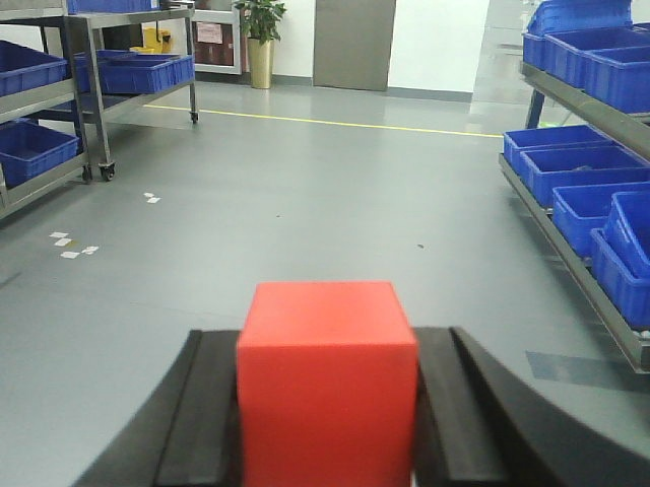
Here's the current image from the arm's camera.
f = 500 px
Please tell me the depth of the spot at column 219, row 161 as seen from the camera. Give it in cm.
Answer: It's roughly 323.1 cm from the lens.
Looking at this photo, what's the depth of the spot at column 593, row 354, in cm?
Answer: Roughly 164.7 cm from the viewpoint.
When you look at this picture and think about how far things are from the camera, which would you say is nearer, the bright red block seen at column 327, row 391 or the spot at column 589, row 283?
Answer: The bright red block seen at column 327, row 391, by the look of it.
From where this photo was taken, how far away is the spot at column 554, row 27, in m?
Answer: The spot at column 554, row 27 sits about 2.378 m away.
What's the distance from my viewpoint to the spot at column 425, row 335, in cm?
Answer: The depth is 10.5 cm.
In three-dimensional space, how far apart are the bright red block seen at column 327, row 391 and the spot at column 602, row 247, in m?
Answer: I get 1.717 m.
